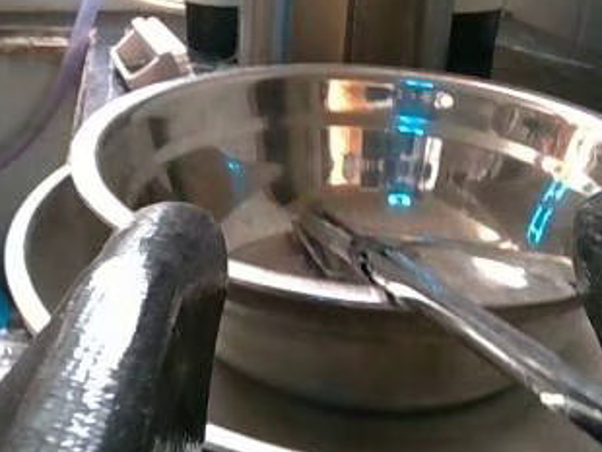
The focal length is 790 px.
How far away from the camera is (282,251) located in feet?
0.701

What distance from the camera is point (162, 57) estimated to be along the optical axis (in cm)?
38.0

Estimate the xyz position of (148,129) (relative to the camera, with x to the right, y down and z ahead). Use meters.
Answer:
(-0.041, -0.026, 0.207)

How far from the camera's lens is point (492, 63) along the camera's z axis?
476 mm

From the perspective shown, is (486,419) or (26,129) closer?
(486,419)

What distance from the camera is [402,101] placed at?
23.3 centimetres

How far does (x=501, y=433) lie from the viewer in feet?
0.518

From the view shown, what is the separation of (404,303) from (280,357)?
0.036 metres

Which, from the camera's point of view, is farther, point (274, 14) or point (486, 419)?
point (274, 14)

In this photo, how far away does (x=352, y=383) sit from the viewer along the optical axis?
15.3 cm

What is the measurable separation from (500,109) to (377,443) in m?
0.112

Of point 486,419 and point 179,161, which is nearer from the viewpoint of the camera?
point 486,419

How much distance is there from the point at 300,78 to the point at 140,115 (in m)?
0.053

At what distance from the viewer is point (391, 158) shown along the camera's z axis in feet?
0.750

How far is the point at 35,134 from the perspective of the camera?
21.65 inches

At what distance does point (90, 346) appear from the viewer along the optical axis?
0.211ft

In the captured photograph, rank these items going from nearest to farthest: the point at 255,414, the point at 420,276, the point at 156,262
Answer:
the point at 156,262, the point at 420,276, the point at 255,414

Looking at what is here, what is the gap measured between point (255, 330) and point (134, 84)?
0.859 ft

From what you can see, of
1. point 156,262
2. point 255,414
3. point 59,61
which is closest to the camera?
point 156,262

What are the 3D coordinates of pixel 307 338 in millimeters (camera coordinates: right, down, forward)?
(1, 21, 147)

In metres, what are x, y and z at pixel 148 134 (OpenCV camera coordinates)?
(-0.041, -0.025, 0.207)
